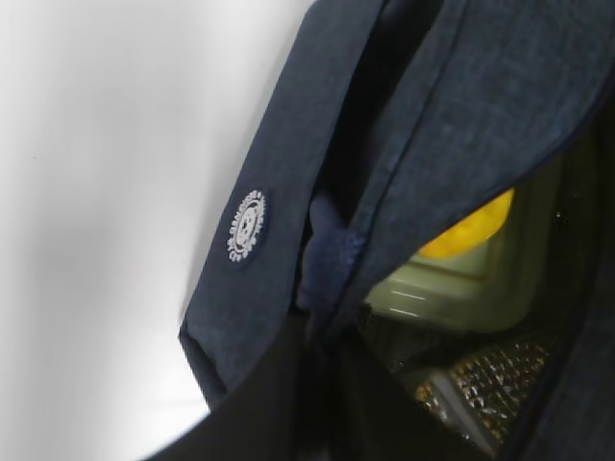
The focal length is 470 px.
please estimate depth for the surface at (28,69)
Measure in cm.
Looks like 29.4cm.
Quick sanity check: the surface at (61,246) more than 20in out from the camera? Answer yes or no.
No
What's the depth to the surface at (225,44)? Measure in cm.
It's 31.3cm away.
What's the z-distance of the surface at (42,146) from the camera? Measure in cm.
29.0cm from the camera.
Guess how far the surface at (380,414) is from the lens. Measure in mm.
Close to 74mm.
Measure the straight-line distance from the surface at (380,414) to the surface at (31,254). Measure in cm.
That's roughly 27.1cm.
